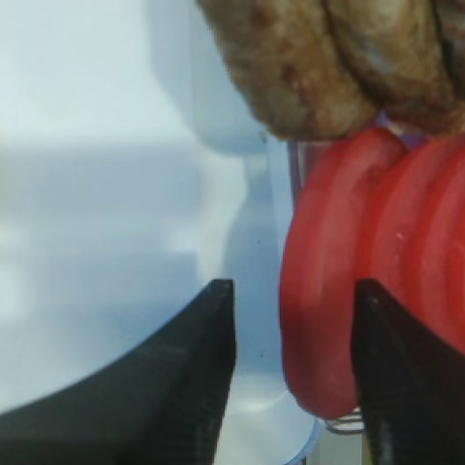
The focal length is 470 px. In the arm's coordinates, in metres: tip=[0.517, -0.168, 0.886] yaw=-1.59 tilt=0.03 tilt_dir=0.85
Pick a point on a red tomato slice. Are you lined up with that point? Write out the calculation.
Red tomato slice: pixel (318, 261)
Where the gripper would land: (294, 314)
Offset right in the picture ≈ 0.006 m
Offset up in the picture ≈ 0.019 m
Picture right, in the arm's axes = (cos(yaw), sin(yaw)) = (cos(-1.59), sin(-1.59)) = (-0.019, -1.000)
Picture up, in the arm's axes = (-sin(yaw), cos(yaw)) = (1.000, -0.019)
Move = offset right * picture right + offset up * picture up = 0.006 * (-0.019, -1.000) + 0.019 * (1.000, -0.019) = (0.019, -0.006) m
Goal = tip + move = (0.517, -0.168) + (0.019, -0.006) = (0.536, -0.174) m
Length of the move = sqrt(0.019^2 + (-0.006)^2) = 0.01992 m
Lined up (within 0.02 m)? 0.01992 < 0.02, so yes
